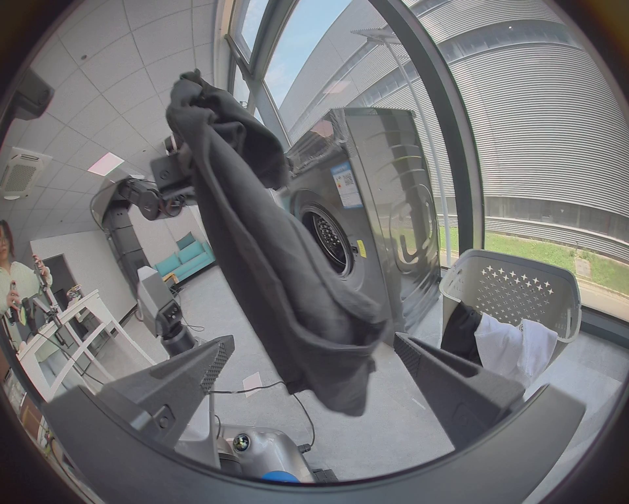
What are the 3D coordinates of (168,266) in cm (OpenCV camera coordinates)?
(-385.8, 39.3, 366.5)

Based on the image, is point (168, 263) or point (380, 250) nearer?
point (380, 250)

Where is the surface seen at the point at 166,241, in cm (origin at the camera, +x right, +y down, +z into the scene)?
(-399.8, -26.0, 374.0)

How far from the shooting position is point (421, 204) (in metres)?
0.51

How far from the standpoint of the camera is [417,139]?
1.514 ft

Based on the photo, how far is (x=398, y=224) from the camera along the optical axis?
0.45 meters

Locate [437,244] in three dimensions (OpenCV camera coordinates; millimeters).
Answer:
(524, -28, 617)

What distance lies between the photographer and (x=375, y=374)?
2.127 ft

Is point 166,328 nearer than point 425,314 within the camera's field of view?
Yes

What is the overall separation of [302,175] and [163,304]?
1.757ft

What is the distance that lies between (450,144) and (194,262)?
4.65m

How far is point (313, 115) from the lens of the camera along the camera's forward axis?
1.11m

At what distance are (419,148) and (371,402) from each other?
3.269 feet

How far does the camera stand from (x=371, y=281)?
51.1 centimetres

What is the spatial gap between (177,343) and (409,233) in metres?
0.71

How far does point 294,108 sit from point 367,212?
1509 mm

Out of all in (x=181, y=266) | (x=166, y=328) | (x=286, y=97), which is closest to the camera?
(x=166, y=328)

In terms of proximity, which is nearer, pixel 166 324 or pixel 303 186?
pixel 166 324

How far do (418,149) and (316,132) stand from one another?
37.3 centimetres

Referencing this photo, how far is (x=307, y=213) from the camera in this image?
2.281 feet

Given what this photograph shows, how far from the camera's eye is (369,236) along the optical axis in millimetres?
419

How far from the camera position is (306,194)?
581 mm

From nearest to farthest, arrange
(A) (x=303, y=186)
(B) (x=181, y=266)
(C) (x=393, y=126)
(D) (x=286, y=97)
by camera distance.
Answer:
(C) (x=393, y=126), (A) (x=303, y=186), (D) (x=286, y=97), (B) (x=181, y=266)
